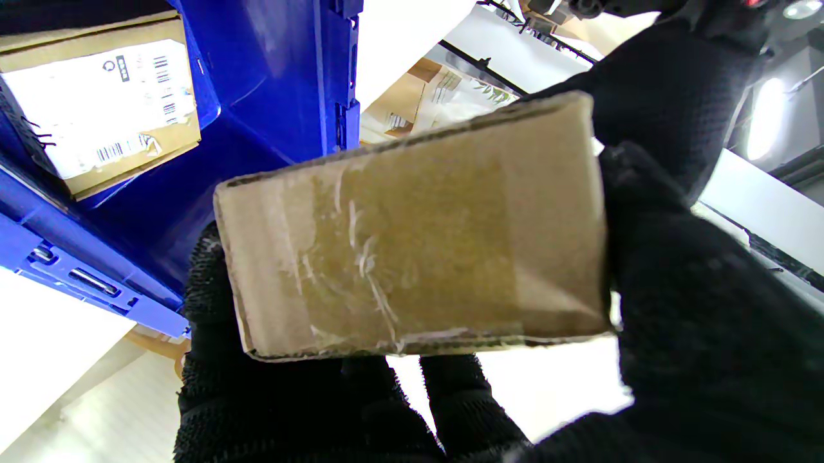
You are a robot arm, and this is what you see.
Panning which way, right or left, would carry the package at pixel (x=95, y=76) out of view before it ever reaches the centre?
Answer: right
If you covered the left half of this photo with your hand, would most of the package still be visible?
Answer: no
